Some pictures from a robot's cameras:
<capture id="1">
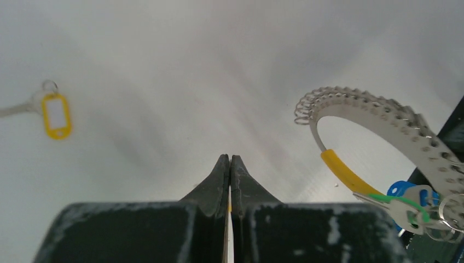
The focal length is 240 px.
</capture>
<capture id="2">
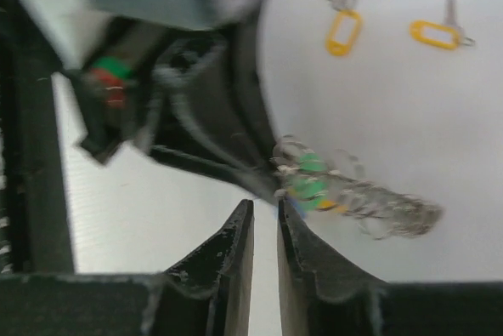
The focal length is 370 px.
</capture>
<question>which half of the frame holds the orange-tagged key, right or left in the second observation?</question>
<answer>right</answer>
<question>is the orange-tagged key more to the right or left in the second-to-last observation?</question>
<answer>left</answer>
